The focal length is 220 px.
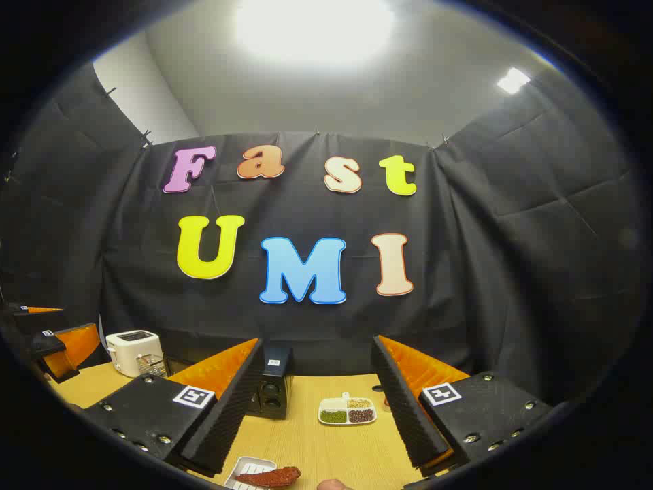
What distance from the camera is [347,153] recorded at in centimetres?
106.2

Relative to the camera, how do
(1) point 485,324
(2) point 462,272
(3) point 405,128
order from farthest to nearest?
1. (3) point 405,128
2. (2) point 462,272
3. (1) point 485,324

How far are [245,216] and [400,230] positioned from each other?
675mm

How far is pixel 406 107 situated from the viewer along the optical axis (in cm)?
175.6

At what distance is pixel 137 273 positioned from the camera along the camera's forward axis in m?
0.722

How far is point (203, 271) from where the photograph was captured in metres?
0.788

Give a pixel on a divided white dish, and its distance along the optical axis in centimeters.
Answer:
[347, 412], 42.3 centimeters

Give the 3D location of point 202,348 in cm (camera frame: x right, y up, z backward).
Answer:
(-51.0, -48.8, -69.9)

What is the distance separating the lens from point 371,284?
32.78 inches

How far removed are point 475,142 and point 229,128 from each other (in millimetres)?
2505

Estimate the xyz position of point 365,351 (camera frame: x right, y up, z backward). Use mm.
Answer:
(157, -467, -745)

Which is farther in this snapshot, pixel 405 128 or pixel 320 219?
pixel 405 128

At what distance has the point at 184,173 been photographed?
0.895m

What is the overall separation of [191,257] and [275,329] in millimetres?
488

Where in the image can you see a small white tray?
(245,469)

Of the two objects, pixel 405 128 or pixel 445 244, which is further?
pixel 405 128

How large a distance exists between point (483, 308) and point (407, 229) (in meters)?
0.529

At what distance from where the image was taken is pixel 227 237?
0.842m

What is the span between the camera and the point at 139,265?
0.735m
